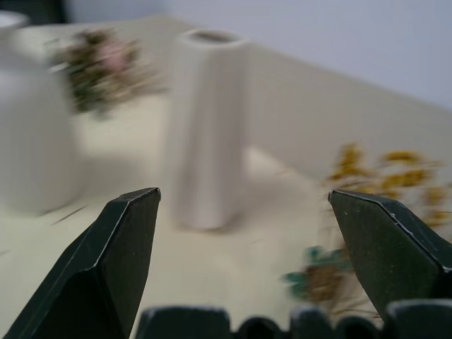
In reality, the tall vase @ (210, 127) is 5.5 cm wide.
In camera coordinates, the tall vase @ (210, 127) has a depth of 19.0 cm.
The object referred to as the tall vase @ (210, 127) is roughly 15.3 cm long.
